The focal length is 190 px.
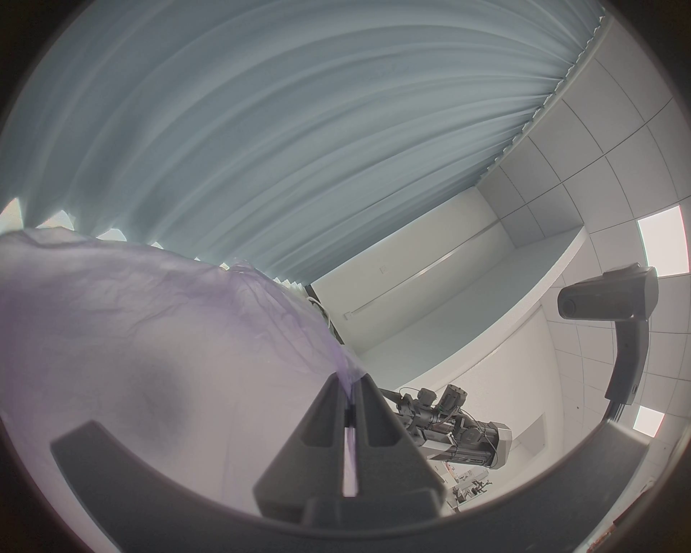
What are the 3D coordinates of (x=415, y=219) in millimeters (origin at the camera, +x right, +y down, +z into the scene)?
(846, -687, 2096)

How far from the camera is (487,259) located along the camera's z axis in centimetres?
204.5

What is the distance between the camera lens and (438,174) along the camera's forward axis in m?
1.20

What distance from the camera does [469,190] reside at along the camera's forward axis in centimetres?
206.6

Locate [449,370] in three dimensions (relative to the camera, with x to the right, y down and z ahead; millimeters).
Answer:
(664, 594, 1018)

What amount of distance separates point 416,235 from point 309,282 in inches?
54.45

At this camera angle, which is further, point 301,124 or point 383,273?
point 383,273

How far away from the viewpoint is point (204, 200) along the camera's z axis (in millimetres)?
525

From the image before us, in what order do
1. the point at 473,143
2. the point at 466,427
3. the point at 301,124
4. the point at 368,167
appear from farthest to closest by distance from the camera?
the point at 473,143 → the point at 368,167 → the point at 301,124 → the point at 466,427

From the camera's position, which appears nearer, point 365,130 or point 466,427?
point 466,427

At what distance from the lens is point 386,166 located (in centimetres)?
87.7

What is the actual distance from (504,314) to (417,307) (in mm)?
1124

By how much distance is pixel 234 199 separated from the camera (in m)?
0.57

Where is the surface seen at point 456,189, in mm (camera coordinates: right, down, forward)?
(1274, -1011, 1822)

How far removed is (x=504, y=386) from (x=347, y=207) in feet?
9.25

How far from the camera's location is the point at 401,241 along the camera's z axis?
2.13 metres

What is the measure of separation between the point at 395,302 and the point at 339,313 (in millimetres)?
672

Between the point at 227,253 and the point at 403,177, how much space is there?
1.09 m

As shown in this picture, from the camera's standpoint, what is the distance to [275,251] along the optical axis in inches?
42.22

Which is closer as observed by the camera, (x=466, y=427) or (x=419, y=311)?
(x=466, y=427)

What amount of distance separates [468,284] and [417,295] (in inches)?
27.06

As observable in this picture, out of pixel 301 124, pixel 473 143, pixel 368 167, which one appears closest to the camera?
pixel 301 124

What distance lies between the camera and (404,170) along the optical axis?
98.6 cm
